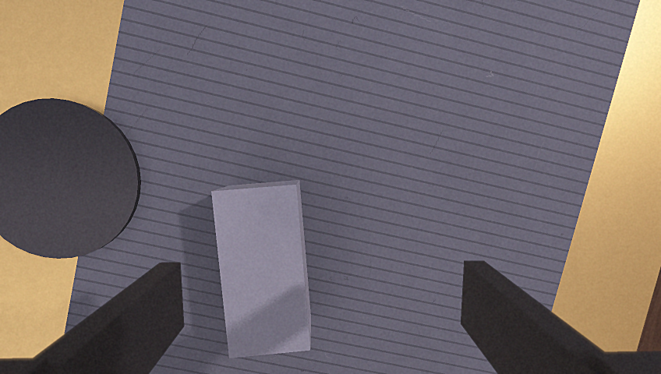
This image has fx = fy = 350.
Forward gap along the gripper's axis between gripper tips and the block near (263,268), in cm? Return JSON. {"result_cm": 7.4}
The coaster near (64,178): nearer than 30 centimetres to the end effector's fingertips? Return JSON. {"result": true}
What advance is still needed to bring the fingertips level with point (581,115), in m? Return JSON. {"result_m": 0.124}
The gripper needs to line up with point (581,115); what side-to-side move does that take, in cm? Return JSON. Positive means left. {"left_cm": -17.4}
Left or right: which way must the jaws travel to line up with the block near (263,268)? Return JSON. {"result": "left"}
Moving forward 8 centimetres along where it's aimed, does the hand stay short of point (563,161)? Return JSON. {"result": true}
